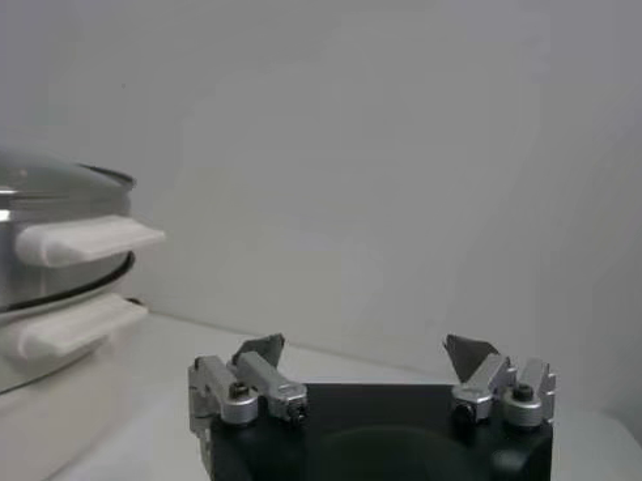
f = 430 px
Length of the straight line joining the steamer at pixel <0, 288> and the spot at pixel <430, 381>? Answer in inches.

18.0in

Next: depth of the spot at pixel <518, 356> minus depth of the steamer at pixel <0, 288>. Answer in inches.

10.5in

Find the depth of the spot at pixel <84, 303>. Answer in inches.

12.3in

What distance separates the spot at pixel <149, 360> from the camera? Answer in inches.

20.4in

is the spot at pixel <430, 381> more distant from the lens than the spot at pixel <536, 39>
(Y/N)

Y

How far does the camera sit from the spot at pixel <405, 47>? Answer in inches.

19.9in

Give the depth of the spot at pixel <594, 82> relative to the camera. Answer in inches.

18.0in

